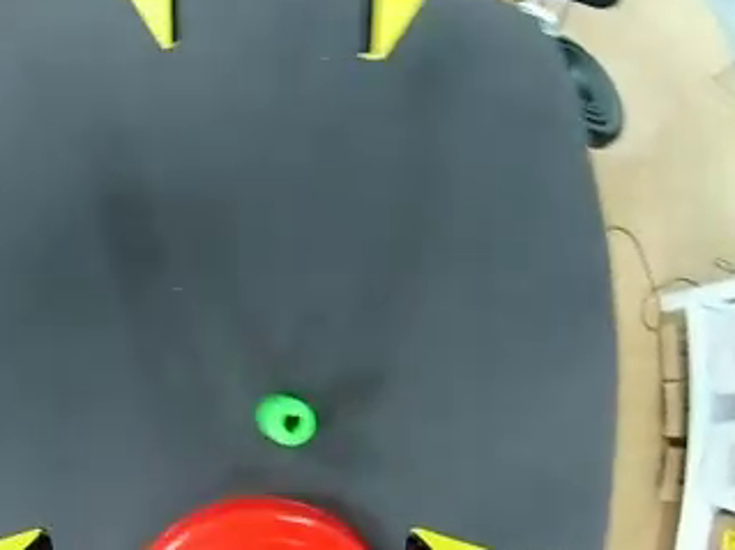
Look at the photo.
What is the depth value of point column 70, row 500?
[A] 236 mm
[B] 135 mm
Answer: A
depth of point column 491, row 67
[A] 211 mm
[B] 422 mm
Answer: B
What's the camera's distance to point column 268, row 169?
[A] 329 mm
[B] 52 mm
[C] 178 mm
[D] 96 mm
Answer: A
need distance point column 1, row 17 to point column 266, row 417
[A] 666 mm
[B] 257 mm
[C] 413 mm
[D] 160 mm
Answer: C
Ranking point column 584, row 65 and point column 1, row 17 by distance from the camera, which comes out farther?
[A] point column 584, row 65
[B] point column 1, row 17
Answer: A
